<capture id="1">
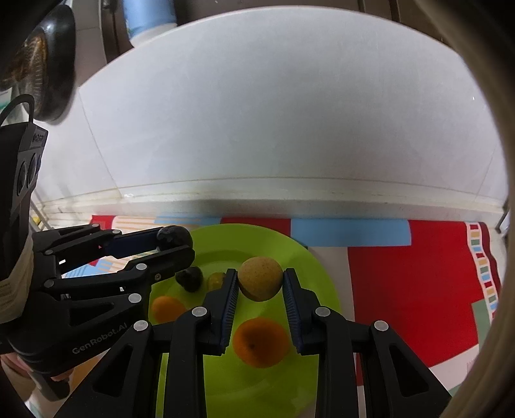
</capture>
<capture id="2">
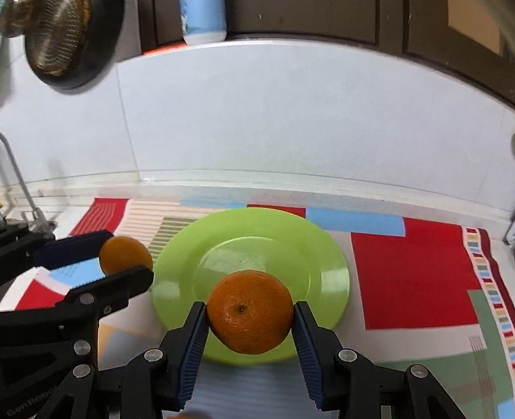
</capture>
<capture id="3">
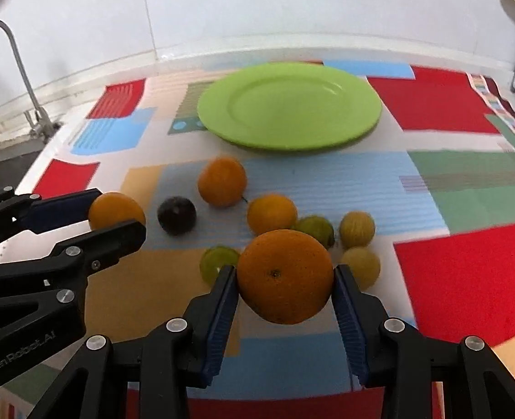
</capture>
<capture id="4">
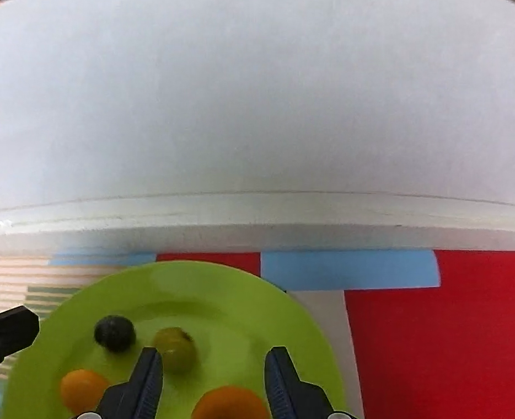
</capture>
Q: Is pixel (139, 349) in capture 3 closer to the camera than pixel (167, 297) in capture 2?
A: Yes
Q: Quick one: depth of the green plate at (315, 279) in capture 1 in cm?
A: 17.1 centimeters
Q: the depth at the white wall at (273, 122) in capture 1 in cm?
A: 17.4 centimeters
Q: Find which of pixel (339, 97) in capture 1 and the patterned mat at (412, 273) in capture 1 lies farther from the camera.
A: The patterned mat at (412, 273) in capture 1
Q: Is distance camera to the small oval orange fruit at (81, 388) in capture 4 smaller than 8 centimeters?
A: No
